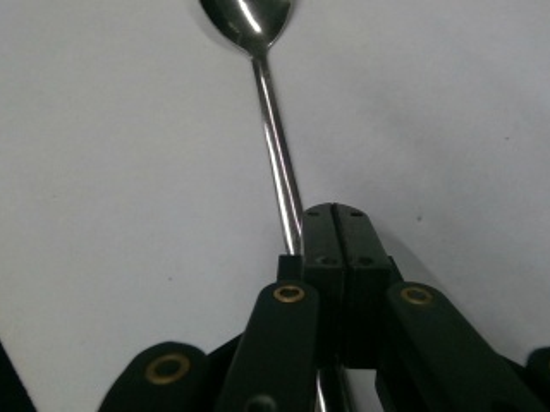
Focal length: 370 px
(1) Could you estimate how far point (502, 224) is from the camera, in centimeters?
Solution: Maybe 10.4cm.
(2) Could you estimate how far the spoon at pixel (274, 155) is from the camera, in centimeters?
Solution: Maybe 12.0cm.
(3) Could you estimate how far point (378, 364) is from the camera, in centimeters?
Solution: Maybe 7.1cm.
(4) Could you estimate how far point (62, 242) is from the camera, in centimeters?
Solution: Maybe 12.3cm.
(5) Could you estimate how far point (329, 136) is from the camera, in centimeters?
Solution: Maybe 12.0cm.
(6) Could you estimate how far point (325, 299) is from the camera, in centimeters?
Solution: Maybe 7.1cm.
